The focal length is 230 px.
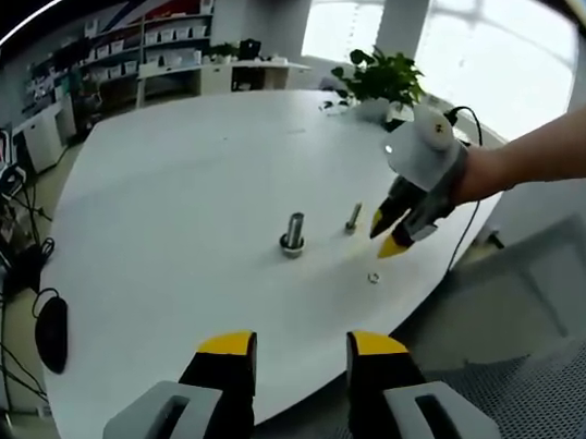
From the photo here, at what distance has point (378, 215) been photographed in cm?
31.1

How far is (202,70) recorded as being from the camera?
7.407ft

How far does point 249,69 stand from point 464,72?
3259 millimetres

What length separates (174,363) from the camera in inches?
7.78

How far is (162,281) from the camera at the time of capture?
271mm

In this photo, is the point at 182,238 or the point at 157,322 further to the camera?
the point at 182,238

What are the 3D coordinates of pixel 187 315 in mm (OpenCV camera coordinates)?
(-130, 116, 245)

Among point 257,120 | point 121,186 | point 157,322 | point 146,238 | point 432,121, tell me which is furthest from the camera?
point 257,120

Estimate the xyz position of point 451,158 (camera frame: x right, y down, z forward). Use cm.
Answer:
(14.6, -5.8, 17.2)

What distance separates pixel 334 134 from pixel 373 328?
62.6cm

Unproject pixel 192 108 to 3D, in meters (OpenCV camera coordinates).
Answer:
(-0.414, -0.461, 0.809)

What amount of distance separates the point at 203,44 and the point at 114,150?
193.75 inches

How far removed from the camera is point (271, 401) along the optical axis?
0.611 ft

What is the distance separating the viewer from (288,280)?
0.303 m

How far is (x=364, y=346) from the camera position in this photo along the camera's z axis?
86 mm

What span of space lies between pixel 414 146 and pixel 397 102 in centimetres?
98.5

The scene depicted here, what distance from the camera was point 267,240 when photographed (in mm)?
351

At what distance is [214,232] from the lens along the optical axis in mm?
348

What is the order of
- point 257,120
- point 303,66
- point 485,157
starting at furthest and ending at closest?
1. point 303,66
2. point 257,120
3. point 485,157

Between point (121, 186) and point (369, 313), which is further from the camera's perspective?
point (121, 186)

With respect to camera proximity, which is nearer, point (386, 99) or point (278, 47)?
point (386, 99)

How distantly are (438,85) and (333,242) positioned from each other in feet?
8.757

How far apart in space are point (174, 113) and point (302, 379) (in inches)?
36.92
